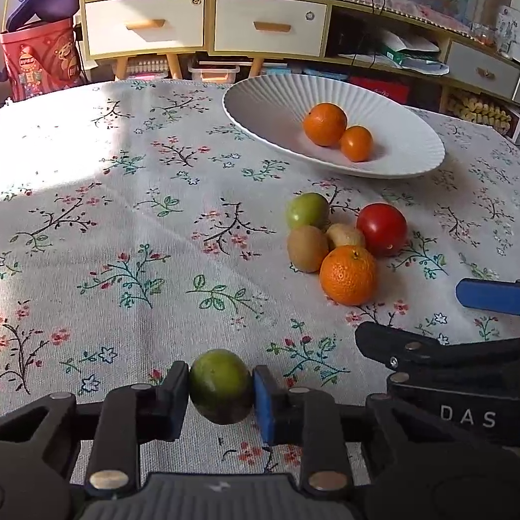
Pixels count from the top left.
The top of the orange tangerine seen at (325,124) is 0.042 m above the tabletop.
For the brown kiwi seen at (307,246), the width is 0.025 m.
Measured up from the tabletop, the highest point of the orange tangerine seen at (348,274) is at 0.027 m.
